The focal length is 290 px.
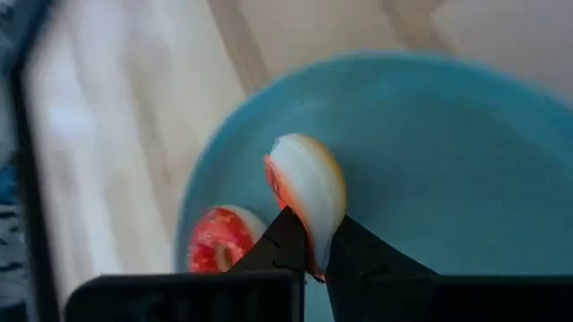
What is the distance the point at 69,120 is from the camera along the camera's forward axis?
30.1cm

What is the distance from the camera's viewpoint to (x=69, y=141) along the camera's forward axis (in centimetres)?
30.1

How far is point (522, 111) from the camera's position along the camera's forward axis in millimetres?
84

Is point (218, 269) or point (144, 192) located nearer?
point (218, 269)

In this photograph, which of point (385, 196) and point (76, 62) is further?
point (76, 62)

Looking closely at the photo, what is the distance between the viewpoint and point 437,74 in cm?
9.6

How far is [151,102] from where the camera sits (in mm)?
211

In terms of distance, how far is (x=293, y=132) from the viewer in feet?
0.434

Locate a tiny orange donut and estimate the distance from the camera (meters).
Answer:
(308, 193), 0.090 meters

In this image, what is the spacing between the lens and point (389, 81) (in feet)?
0.349

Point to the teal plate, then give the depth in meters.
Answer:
(466, 153), 0.094 meters

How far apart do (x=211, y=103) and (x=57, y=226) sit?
27.4 cm

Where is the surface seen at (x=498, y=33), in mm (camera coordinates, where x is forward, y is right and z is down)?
(94, 69, -43)

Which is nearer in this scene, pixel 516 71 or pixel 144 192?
pixel 516 71

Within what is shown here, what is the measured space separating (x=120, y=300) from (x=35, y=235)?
38.1 cm

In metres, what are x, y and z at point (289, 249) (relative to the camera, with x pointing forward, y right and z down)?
(0.068, 0.000, 0.020)

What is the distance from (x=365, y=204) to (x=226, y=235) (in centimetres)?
6.4

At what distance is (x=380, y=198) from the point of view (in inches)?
4.38

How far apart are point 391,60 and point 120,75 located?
226mm
